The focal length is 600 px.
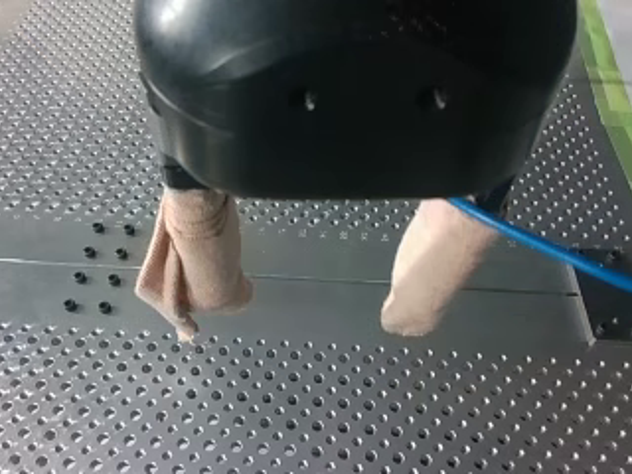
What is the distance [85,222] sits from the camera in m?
0.578

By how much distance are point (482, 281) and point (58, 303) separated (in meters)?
0.379

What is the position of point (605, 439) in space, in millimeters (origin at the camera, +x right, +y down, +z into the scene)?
(218, 153, 461)

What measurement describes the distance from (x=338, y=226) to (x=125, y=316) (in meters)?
0.218

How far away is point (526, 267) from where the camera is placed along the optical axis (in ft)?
1.855

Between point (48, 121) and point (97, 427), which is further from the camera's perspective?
point (48, 121)

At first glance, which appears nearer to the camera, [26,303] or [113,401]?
[113,401]

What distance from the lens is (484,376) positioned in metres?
0.490

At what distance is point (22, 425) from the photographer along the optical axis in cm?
44.3

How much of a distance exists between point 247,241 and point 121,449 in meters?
0.219

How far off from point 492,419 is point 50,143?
0.523m

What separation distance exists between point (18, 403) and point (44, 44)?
50.6 centimetres

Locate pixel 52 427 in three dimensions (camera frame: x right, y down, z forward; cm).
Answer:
(-19.9, 14.4, 44.3)

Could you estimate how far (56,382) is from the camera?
0.467 metres

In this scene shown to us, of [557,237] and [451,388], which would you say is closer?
[451,388]

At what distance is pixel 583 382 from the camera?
49.1cm

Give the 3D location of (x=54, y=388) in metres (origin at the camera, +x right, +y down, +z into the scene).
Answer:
(-0.207, 0.120, 0.464)

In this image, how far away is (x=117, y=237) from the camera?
566 mm

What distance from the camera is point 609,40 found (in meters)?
0.819

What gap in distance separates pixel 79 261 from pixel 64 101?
248mm

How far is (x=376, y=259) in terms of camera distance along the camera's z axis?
563mm

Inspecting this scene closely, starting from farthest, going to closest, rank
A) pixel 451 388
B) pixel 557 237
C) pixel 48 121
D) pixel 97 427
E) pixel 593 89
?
1. pixel 593 89
2. pixel 48 121
3. pixel 557 237
4. pixel 451 388
5. pixel 97 427

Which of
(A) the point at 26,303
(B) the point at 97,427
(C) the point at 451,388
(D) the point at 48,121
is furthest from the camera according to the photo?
(D) the point at 48,121
